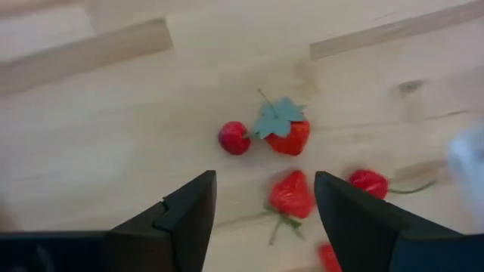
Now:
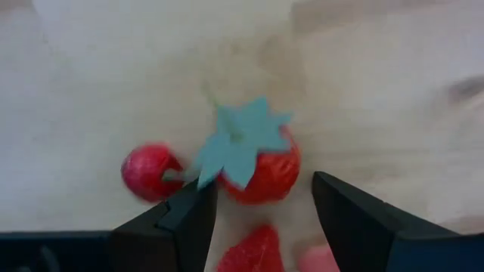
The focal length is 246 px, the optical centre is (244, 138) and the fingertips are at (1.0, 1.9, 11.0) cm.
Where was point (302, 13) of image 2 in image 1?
[316, 47]
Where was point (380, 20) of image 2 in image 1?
[361, 50]
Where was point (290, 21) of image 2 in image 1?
[310, 52]
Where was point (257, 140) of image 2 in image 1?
[287, 117]
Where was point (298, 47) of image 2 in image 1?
[315, 66]
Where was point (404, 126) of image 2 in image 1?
[375, 109]
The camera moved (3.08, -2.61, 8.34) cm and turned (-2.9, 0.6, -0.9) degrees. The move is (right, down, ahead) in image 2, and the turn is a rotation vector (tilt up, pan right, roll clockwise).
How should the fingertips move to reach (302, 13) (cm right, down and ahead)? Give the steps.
Same point in image 1: (316, 47)
Lens distortion: small
Without the rotation = (316, 47) rotated by (2.9, -0.6, 0.9) degrees = (316, 34)
Shift in y = 34 - 13 = 21 px
Pixels from centre = 34 - 138 = -104 px
Depth = (focal length · move down - pixels from centre · move ahead) / shift = (246 · (-2.61) - (-104) · 8.34) / 21 = (-642.06 - (-867.36)) / 21 = 225.3 / 21 = 10.7 cm
Right of the camera = (x - centre x) · depth / focal length = (302 - 244) · 10.7 / 246 = 2.5 cm
Down from the camera = (y - centre y) · depth / focal length = (13 - 138) · 10.7 / 246 = -5.4 cm
From the fingertips = (right, down, depth) - fingertips = (2.5, -5.4, 10.7) - (1.0, 1.9, 11.0) = (1.5, -7.3, -0.3) cm
Would the fingertips close on that exact spot? no
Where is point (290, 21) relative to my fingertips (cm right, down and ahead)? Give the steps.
Same point in image 1: (310, 52)
Lens distortion: small
Without the rotation = (310, 52) rotated by (2.9, -0.6, 0.9) degrees = (310, 39)
Shift in x = 310 - 290 = 20 px
Pixels from centre = 310 - 244 = 66 px
Depth = (focal length · move right - pixels from centre · move ahead) / shift = (246 · 3.08 - 66 · 8.34) / 20 = (757.68 - 550.44) / 20 = 207.24 / 20 = 10.4 cm
Right of the camera = (x - centre x) · depth / focal length = (290 - 244) · 10.4 / 246 = 1.9 cm
Down from the camera = (y - centre y) · depth / focal length = (21 - 138) · 10.4 / 246 = -4.9 cm
From the fingertips = (right, down, depth) - fingertips = (1.9, -4.9, 10.4) - (1.0, 1.9, 11.0) = (0.9, -6.8, -0.6) cm
Would the fingertips close on that exact spot? no
